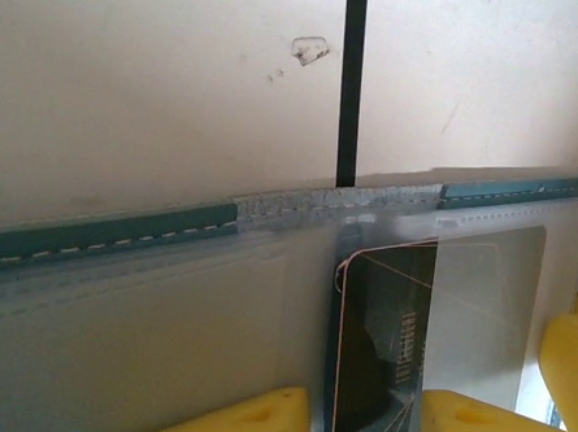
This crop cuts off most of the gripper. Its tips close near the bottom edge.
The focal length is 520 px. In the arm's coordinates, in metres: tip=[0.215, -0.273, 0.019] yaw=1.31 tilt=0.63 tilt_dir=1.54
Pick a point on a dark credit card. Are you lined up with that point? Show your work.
Dark credit card: at (378, 301)
Spot straight below the gripper: (349, 400)
Offset right in the image ~ 0.007 m
Offset up in the image ~ 0.018 m
Image right, in the arm's axes = (cos(yaw), sin(yaw)) = (cos(1.31), sin(1.31)) = (0.258, 0.966)
Image up, in the arm's axes = (-sin(yaw), cos(yaw)) = (-0.966, 0.258)
Move = offset right * image right + offset up * image up = 0.007 * (0.258, 0.966) + 0.018 * (-0.966, 0.258) = (-0.016, 0.011) m
New position = tip + move = (0.215, -0.273) + (-0.016, 0.011) = (0.199, -0.262) m
Length of the move = sqrt((-0.016)**2 + 0.011**2) = 0.019 m
Lined up (within 0.02 m)? 0.019 < 0.02, so yes
